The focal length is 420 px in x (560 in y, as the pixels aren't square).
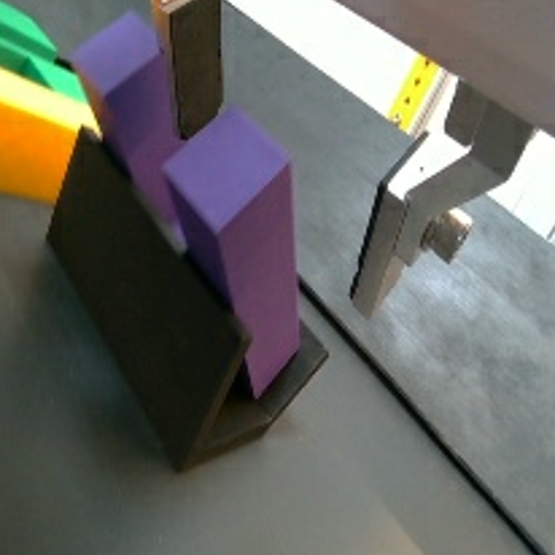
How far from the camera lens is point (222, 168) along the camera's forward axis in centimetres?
13.1

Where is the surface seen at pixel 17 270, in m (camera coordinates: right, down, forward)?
(-0.113, -0.002, 0.176)

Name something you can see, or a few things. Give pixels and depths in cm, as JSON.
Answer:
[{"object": "dark fixture", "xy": [149, 308], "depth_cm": 16.4}]

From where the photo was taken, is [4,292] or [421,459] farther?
[421,459]

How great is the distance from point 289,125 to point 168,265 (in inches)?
14.09

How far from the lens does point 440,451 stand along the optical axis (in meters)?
0.326

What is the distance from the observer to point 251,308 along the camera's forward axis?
156 millimetres

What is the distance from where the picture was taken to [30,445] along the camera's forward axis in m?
0.124

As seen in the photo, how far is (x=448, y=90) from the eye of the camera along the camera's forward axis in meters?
0.541

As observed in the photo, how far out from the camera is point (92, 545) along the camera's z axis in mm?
115

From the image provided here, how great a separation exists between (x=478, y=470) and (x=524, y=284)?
14.5 cm

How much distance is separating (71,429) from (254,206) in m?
0.084

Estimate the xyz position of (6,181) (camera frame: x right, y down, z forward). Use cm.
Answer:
(-14.0, -3.7, 20.7)

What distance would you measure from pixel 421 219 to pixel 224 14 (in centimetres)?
56.3

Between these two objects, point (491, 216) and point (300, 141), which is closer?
point (491, 216)

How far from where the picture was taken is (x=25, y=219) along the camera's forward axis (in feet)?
0.673

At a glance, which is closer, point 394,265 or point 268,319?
point 394,265

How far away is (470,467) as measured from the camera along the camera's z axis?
31.7cm
